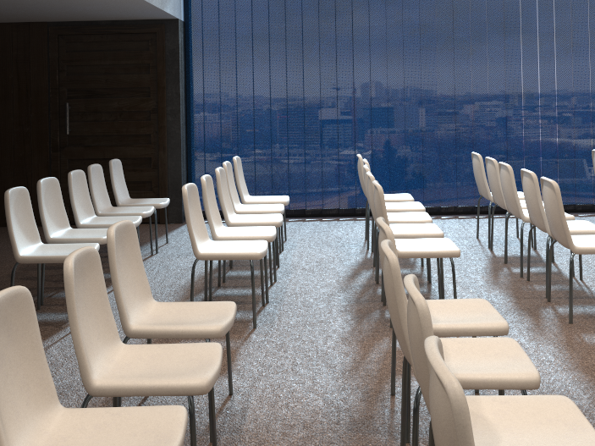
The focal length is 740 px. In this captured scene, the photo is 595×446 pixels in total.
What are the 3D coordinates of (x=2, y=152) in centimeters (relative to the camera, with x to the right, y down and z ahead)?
(-354, -85, 898)

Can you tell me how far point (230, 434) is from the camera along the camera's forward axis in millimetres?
3456

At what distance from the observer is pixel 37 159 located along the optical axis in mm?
8981

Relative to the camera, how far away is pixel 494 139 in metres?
8.94

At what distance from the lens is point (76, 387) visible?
4.05m

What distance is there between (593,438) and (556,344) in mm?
2336

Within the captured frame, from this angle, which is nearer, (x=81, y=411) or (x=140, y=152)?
(x=81, y=411)

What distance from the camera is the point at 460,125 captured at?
893 cm

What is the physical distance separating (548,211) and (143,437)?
3.42 metres

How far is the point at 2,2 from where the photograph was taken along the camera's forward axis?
697 centimetres

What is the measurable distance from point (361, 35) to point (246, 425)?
623cm

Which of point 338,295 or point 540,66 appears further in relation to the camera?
point 540,66

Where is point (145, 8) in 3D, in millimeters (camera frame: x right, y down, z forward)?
(-1607, -2250, 7607)

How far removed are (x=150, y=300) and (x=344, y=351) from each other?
4.15 feet

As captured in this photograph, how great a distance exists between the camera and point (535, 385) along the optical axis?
8.88 feet

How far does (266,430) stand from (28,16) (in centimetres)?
637

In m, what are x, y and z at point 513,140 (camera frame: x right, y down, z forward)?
(2.62, -0.99, 8.94)

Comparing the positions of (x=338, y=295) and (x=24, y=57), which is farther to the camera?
(x=24, y=57)

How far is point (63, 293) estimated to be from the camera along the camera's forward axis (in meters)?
5.95

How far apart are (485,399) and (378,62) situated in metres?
6.82

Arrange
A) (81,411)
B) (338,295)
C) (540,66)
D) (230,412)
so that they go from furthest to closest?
1. (540,66)
2. (338,295)
3. (230,412)
4. (81,411)

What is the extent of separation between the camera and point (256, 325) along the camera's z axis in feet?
16.2

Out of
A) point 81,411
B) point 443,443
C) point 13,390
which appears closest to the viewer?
point 443,443
